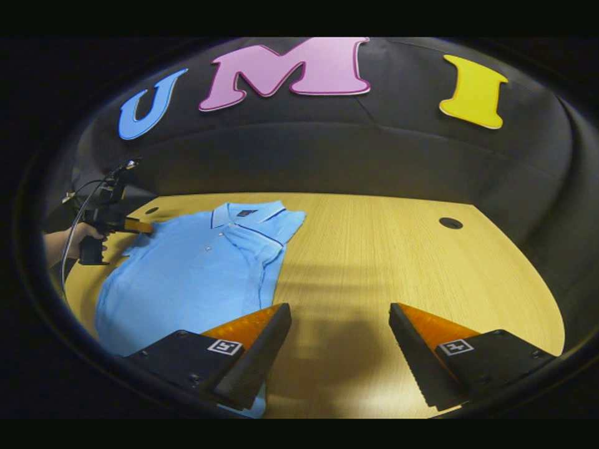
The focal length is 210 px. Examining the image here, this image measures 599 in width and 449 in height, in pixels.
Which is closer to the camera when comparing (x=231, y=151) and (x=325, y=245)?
(x=325, y=245)

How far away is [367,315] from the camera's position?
0.20 metres

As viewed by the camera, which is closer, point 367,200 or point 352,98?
point 352,98

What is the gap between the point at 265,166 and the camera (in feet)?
1.66

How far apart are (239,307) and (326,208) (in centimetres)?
30.9

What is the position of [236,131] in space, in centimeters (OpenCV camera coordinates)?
(-17.6, -27.0, 45.3)

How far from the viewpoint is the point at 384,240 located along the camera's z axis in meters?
0.33

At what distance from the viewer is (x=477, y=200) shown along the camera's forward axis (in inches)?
15.88

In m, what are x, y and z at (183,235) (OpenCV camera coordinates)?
(-0.271, 0.026, 0.406)

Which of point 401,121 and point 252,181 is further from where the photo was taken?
point 252,181

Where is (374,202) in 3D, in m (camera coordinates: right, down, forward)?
(0.182, -0.062, 0.464)

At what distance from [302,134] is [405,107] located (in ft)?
0.81

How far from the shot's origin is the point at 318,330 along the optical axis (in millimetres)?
197

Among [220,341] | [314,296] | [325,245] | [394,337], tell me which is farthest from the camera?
[325,245]

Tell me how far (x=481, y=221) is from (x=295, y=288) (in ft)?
1.56

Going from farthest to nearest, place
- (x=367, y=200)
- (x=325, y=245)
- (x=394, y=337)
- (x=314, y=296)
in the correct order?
1. (x=367, y=200)
2. (x=325, y=245)
3. (x=314, y=296)
4. (x=394, y=337)

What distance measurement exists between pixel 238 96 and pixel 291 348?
0.57 metres

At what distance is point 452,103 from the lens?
0.27 meters

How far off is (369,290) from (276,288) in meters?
0.13

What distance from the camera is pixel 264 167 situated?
1.676 ft

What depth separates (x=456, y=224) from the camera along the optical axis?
1.146ft

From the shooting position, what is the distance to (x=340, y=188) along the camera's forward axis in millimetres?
508

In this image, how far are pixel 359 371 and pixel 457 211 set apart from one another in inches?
19.04
